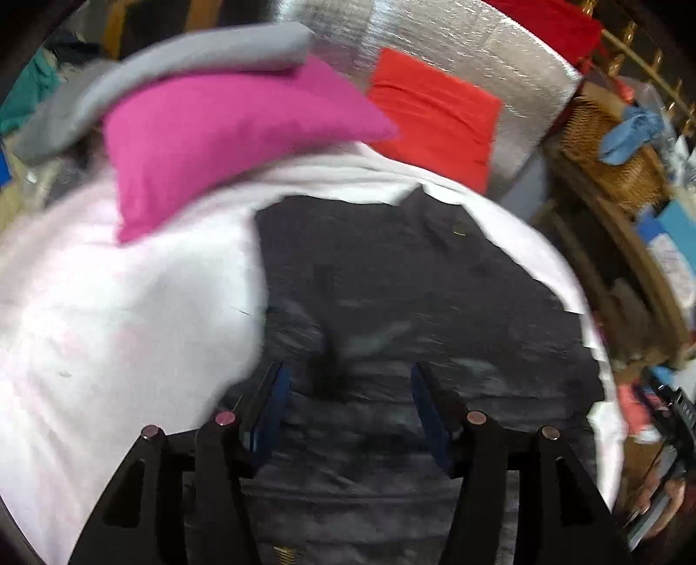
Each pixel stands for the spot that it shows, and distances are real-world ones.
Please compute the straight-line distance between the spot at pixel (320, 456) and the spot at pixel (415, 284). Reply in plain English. The spot at pixel (415, 284) lies at a distance from the spot at pixel (320, 456) of about 167 mm.
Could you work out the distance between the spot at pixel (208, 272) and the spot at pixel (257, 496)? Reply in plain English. From the spot at pixel (208, 272) to the spot at pixel (257, 496) it is 197 mm.
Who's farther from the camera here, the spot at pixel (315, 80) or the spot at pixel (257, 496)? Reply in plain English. Depth comparison of the spot at pixel (315, 80) and the spot at pixel (257, 496): the farther is the spot at pixel (315, 80).
